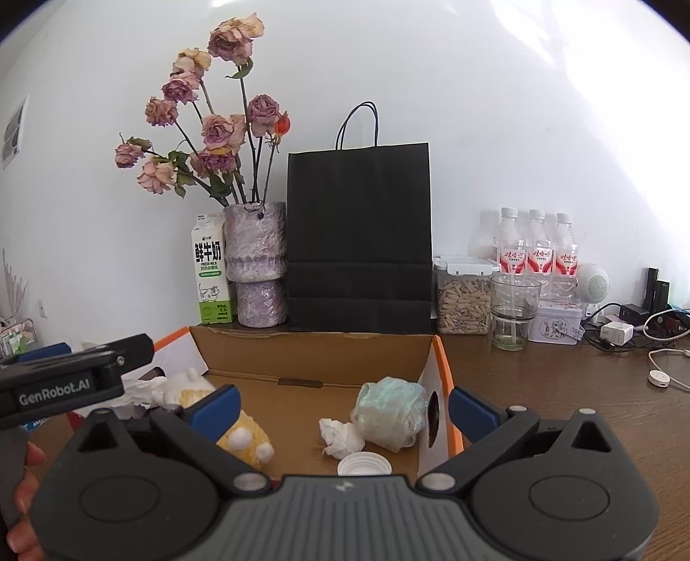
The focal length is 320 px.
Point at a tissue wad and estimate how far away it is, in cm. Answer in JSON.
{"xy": [341, 438], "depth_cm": 26.4}
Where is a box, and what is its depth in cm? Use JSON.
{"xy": [311, 354], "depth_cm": 38.8}
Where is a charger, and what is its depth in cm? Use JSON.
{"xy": [617, 332], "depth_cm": 43.2}
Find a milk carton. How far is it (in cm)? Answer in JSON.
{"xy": [211, 276], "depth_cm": 63.3}
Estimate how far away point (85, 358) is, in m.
0.111
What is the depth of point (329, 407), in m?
0.351
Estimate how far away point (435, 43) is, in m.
0.483
